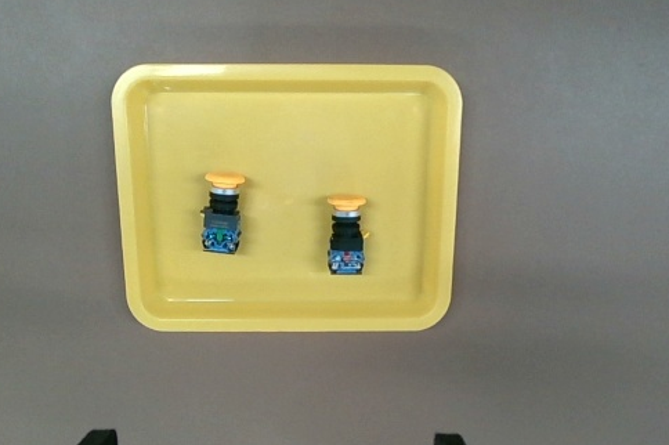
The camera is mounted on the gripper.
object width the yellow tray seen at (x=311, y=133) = 33.1 centimetres
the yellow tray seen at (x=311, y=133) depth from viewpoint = 54.0 centimetres
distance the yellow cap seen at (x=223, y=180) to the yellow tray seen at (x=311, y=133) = 10.1 centimetres
